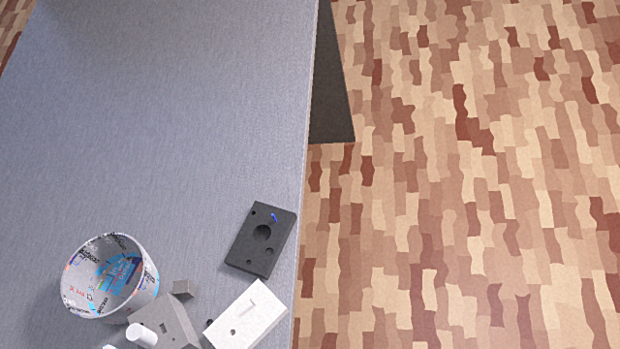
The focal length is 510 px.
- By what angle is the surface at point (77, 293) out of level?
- 82°
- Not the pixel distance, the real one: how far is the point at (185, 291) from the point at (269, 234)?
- 196 millimetres
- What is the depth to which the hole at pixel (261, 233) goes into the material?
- 18 millimetres
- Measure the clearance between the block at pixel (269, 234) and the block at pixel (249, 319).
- 8 millimetres
